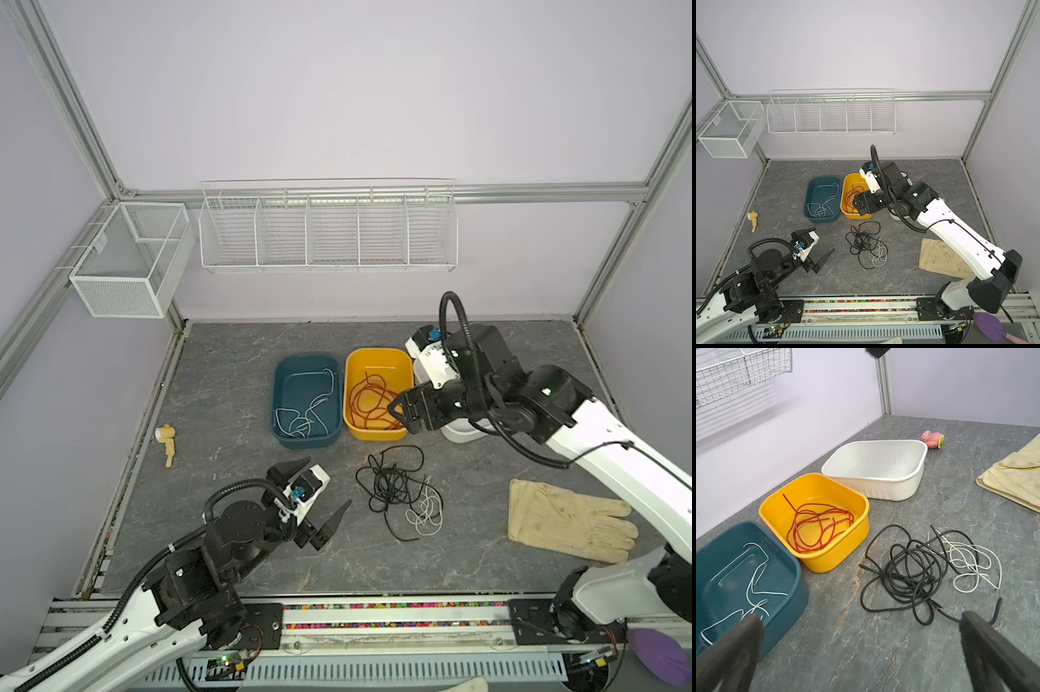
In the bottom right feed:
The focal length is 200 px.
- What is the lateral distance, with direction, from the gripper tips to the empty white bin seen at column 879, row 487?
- 2.1 in right.
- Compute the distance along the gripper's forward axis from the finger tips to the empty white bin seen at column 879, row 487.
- 13.5 in.
